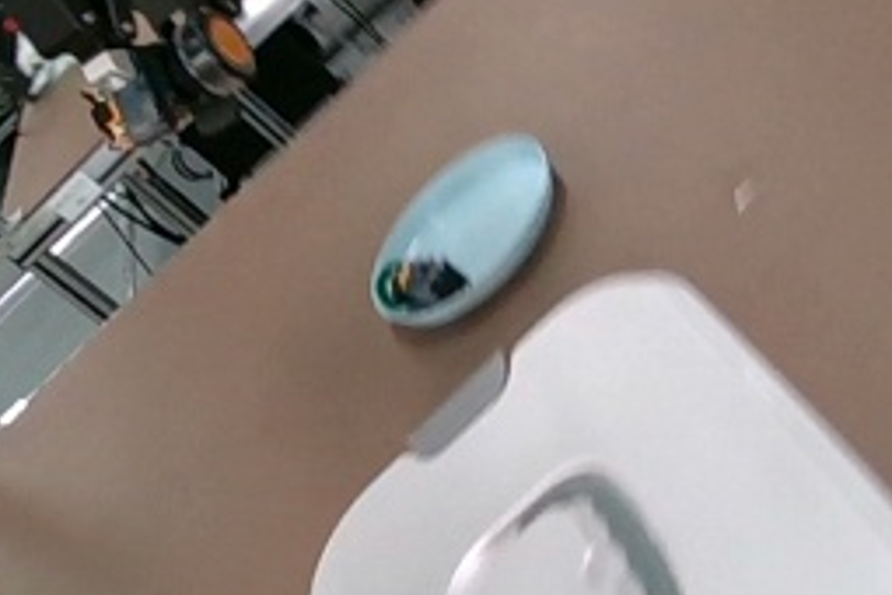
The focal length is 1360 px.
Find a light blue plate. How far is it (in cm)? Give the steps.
Position in the image: (477, 218)
Endpoints: (392, 320), (541, 148)
Apparent size = sqrt((541 - 392)^2 + (320 - 148)^2) = 228 px
Real size ≈ 18.3 cm
Depth = focal length * real size / apparent size = 1360 * 18.3 / 228 = 109.2 cm
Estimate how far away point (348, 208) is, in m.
1.335
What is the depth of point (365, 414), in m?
1.057
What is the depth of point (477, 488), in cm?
61.3
